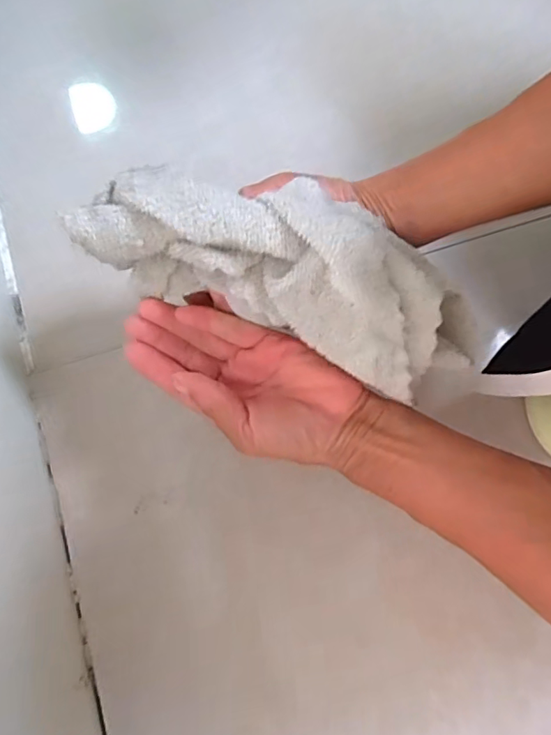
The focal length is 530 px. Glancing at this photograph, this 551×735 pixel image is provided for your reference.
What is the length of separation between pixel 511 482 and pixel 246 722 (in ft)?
0.813

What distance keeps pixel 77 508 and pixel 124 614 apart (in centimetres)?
8.7

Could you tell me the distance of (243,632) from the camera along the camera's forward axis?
0.383 metres

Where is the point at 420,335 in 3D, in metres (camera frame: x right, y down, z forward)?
(0.080, -0.018, 0.295)

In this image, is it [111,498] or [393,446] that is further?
[111,498]

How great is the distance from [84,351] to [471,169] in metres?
0.325

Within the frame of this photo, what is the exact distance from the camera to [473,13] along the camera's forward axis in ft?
1.845

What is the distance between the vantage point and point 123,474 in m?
0.421

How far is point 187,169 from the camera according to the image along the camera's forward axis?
500 mm

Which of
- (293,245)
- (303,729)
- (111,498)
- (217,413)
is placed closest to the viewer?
(293,245)

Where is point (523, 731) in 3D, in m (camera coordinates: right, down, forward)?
(0.171, 0.251, 0.367)

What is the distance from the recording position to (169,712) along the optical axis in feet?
1.213

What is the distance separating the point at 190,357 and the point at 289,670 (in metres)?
0.232

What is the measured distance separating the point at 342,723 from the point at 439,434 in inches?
8.76

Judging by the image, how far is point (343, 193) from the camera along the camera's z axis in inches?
13.89

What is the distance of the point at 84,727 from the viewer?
0.372 meters

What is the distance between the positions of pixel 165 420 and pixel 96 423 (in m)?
0.056

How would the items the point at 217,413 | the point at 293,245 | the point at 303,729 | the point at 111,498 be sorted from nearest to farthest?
the point at 293,245 < the point at 217,413 < the point at 303,729 < the point at 111,498

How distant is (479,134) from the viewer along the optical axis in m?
0.314

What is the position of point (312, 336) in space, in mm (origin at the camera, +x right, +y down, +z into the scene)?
(20, -17, 295)

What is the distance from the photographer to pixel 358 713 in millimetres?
370

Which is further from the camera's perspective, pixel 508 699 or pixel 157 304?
pixel 508 699

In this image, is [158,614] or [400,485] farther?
[158,614]
